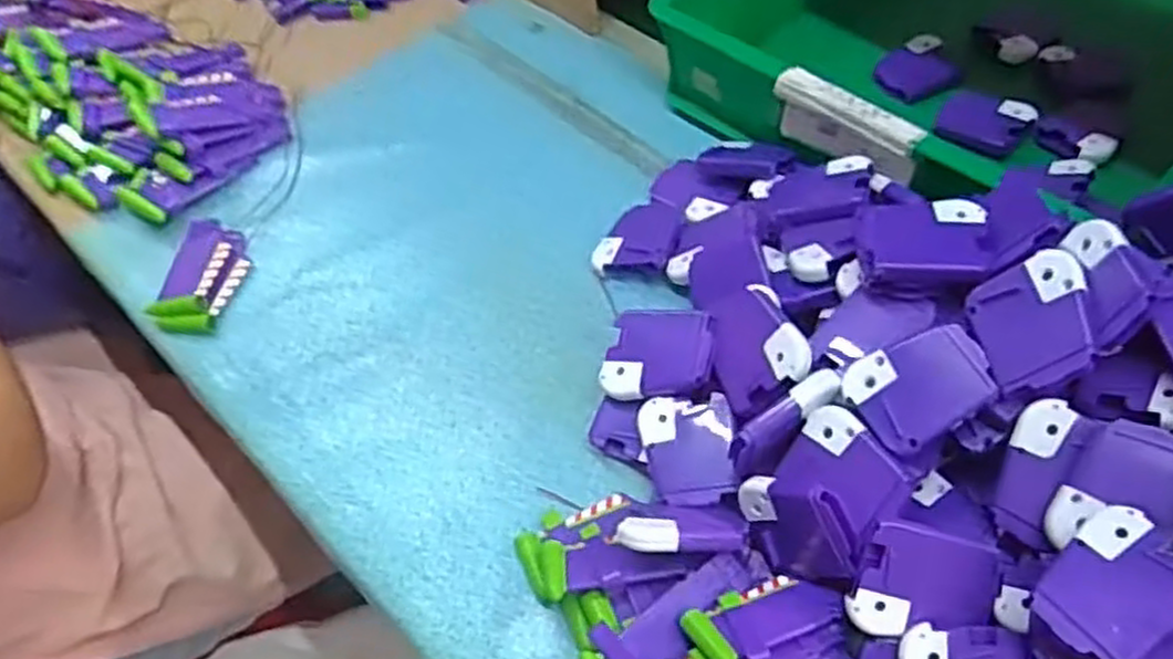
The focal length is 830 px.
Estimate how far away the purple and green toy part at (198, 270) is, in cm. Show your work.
Edge pixels: (228, 228), (174, 334)
Real size ≈ 8.0 cm
Size in the image = √((228 − 174)² + (334 − 228)²) = 119 px
Depth = focal length × real size / size in the image = 830 × 8.0 / 119 = 55.8 cm
